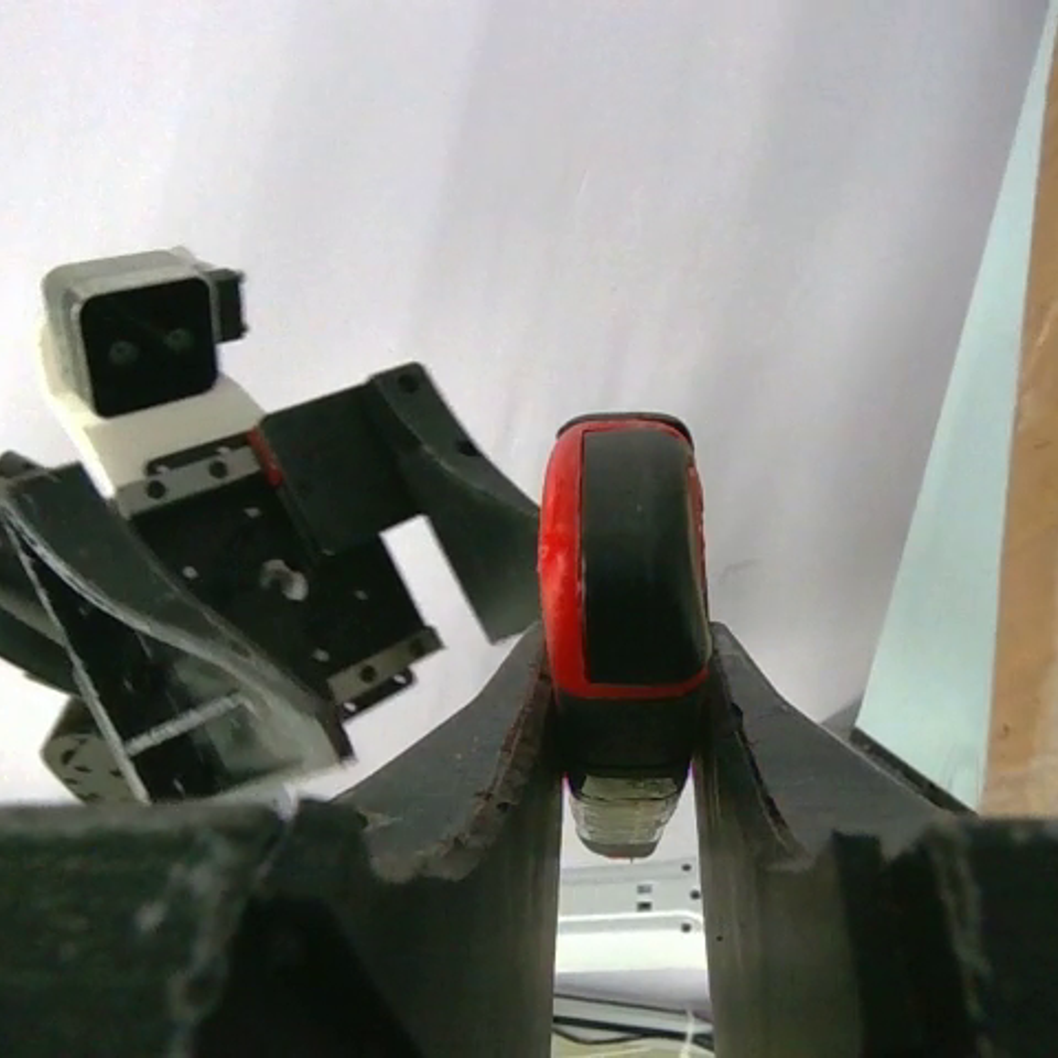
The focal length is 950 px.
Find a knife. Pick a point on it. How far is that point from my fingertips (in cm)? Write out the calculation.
Where the fingertips would meet: pixel (629, 644), depth ~ 14.9 cm
Knife: pixel (627, 594), depth ~ 10.3 cm
Forward = object depth - fingertip depth = 10.3 - 14.9 = -4.6 cm
Right of the fingertips ~ 0.0 cm
Down from the fingertips ~ -1.1 cm
Total distance = sqrt(forward**2 + right**2 + down**2) = sqrt((-4.6)**2 + 0.0**2 + (-1.1)**2) = 4.7 cm
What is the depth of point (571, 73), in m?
0.78
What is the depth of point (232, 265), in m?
0.74
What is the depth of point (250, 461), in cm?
30.0
